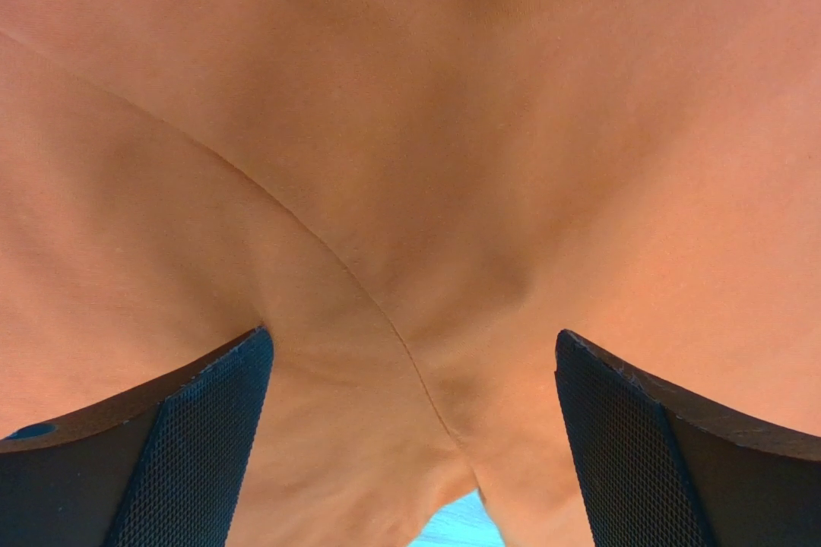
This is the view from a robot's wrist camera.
Query: Measure the sideways offset of the orange cloth near (423, 181) from the jaws. I need it in centimeters.
Result: The sideways correction needed to align the end effector with the orange cloth near (423, 181) is 0.3 centimetres to the right.
Query: What's the approach distance from the fingertips to the orange cloth near (423, 181) (centimeters)?
Result: The orange cloth near (423, 181) lies ahead of the gripper tips, along the gripper axis, by 3.1 centimetres.
